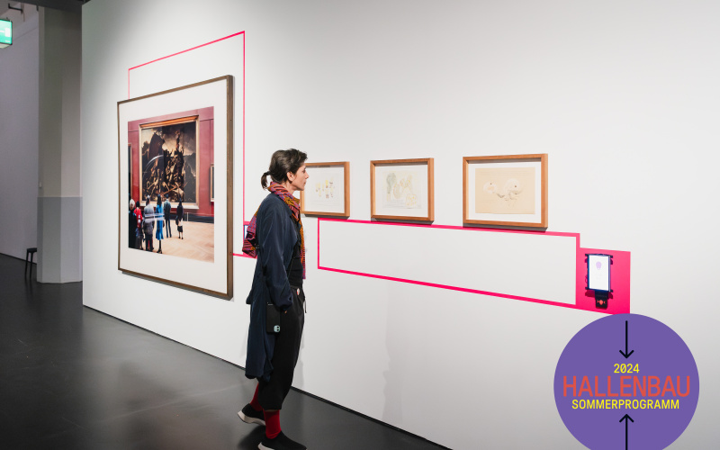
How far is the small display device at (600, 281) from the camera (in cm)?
269.7
